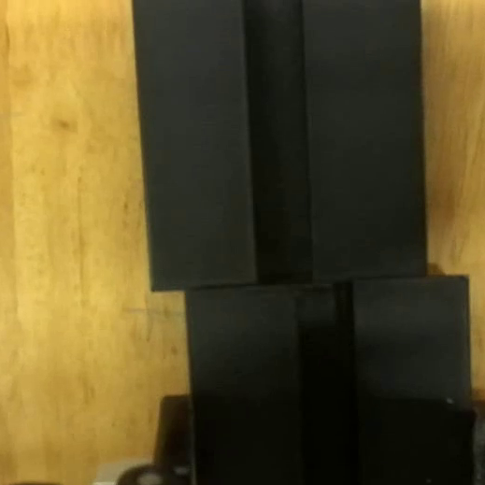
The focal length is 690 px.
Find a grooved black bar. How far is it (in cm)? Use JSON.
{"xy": [364, 31], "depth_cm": 14.4}
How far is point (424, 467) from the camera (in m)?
0.151
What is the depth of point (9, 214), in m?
0.179
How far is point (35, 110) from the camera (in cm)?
17.5
